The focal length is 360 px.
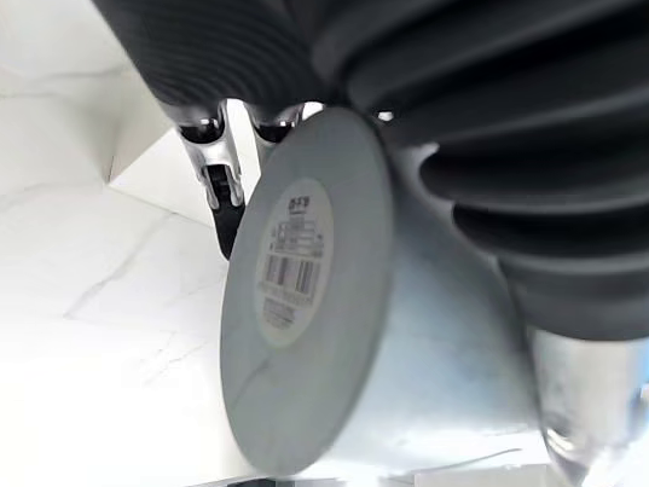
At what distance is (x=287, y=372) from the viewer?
0.272 ft

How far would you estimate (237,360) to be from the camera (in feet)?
0.337

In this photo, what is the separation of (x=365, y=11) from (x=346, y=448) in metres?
0.072

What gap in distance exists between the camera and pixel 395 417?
0.068 metres

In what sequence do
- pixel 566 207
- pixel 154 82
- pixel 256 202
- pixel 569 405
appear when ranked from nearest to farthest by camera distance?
pixel 566 207 < pixel 569 405 < pixel 154 82 < pixel 256 202

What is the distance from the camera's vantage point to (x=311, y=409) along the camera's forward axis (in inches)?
2.87

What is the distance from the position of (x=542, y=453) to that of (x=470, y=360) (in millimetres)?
41

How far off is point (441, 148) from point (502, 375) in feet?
0.170

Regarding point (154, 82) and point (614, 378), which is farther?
point (154, 82)

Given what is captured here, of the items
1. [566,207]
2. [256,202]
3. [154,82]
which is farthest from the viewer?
[256,202]

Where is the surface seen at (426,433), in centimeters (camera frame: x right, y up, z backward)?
(2.1, -3.9, -7.2)

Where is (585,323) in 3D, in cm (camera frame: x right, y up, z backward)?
(4.6, -1.4, -6.1)

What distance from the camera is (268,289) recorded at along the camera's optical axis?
3.85 inches

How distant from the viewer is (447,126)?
0.056 m

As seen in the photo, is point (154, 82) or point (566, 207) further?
point (154, 82)

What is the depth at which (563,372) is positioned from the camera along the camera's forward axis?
0.070 metres

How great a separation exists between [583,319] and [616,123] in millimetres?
33

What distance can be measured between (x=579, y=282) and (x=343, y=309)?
0.136 ft

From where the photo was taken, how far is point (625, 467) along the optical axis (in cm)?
7.4

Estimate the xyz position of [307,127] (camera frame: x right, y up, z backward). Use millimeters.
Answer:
(-4, 30, -96)

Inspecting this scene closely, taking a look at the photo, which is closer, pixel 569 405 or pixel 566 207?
pixel 566 207

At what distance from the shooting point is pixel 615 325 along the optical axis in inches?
2.34
